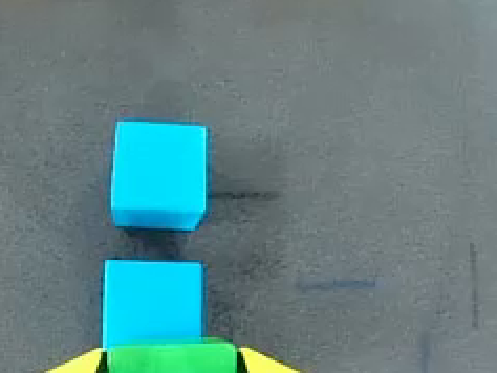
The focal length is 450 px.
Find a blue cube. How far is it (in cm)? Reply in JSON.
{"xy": [158, 189], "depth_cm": 14.0}
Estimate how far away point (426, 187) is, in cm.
18.3
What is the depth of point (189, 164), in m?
0.143
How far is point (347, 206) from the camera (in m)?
0.177
